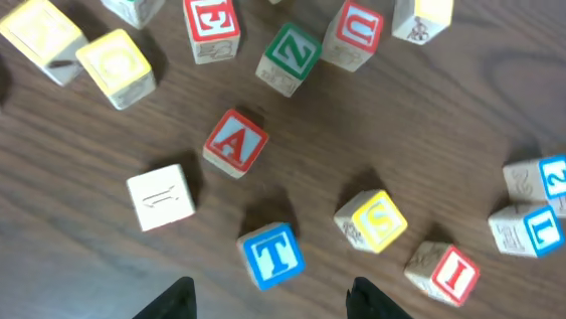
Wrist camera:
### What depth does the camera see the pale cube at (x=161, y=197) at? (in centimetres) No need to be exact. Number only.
18

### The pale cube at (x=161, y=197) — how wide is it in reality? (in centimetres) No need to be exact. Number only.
3

